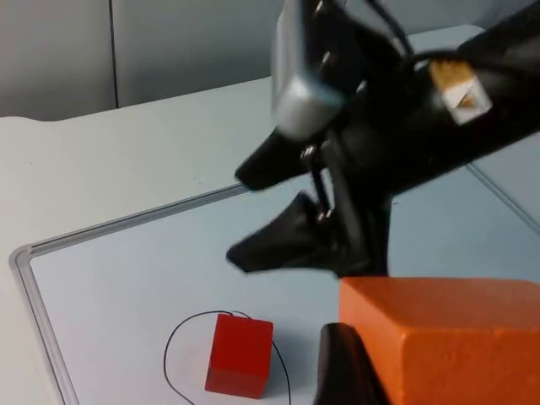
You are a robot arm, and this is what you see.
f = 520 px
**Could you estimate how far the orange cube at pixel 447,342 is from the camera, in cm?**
8.9 cm

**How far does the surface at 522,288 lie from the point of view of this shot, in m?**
0.122 m

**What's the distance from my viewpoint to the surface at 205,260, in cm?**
54.8 cm

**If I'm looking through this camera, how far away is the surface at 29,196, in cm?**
57.9 cm

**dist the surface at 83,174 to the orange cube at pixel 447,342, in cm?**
58.5 cm

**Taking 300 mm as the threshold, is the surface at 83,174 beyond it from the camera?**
Yep

